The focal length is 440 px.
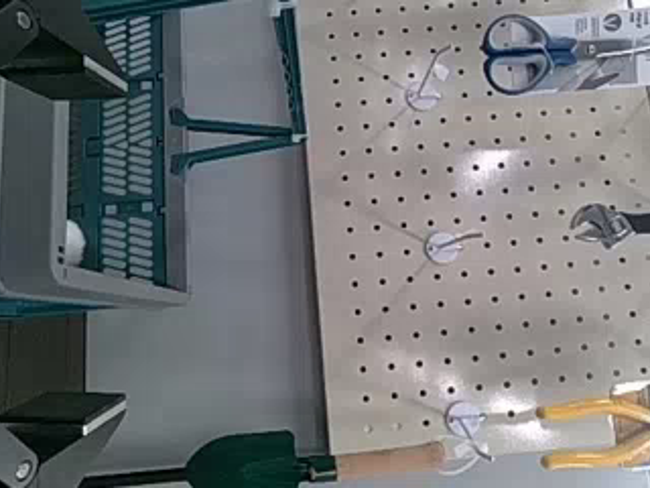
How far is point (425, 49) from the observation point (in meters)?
0.507

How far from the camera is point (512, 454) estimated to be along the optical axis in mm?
450

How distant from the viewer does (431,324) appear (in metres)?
0.451

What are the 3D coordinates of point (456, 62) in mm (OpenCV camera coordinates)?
(151, -211, 504)

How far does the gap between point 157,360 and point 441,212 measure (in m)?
0.348

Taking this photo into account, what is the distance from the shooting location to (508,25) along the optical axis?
41.2 centimetres

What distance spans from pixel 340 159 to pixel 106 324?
31.5cm

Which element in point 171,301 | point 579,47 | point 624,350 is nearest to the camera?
point 171,301

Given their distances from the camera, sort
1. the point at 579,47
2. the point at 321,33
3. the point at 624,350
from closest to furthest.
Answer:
the point at 579,47
the point at 624,350
the point at 321,33

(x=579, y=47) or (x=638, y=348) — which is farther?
(x=638, y=348)

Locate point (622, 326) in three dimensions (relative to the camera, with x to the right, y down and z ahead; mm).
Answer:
(311, 86, 449)

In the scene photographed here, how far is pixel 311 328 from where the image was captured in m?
0.481

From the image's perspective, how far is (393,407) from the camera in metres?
0.438

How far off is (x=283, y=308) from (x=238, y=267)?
0.223ft

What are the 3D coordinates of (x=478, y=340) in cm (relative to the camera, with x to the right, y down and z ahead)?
(15.8, 10.0, 44.8)

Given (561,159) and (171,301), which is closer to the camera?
(171,301)

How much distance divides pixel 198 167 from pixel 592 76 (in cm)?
42.5

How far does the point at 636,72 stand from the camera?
16.29 inches

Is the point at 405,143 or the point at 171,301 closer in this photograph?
the point at 171,301

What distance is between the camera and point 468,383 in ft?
1.446

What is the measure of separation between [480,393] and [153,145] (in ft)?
1.301

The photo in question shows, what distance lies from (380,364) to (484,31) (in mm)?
401

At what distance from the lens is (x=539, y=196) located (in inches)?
18.66
